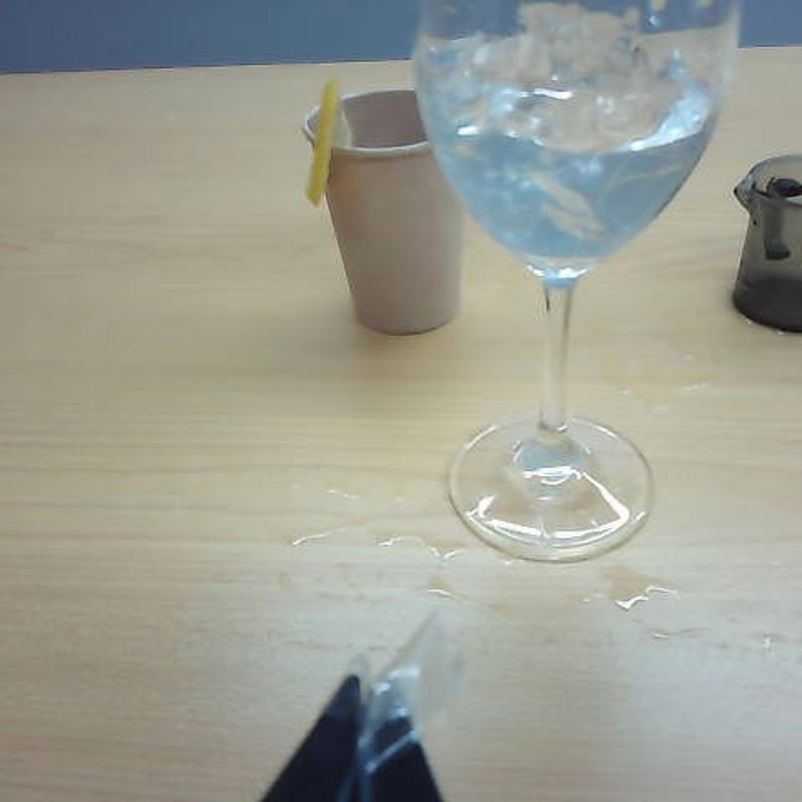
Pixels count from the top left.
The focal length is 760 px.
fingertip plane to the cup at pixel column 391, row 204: 248 millimetres.
